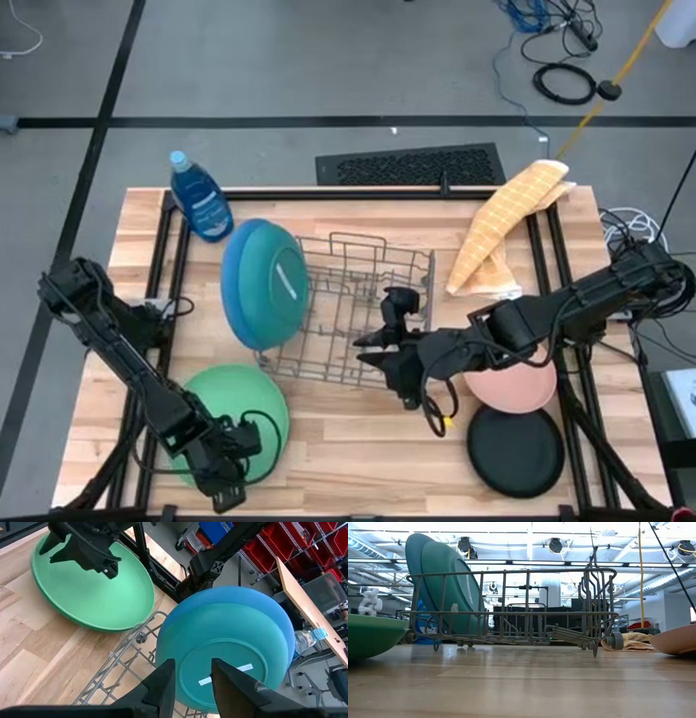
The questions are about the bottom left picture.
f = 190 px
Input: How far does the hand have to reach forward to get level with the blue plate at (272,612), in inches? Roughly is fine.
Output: ~8in
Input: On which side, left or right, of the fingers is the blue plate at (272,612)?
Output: Right
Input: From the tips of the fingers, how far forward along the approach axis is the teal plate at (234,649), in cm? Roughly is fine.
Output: ~18cm
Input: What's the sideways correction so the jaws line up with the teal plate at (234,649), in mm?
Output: Right 83mm
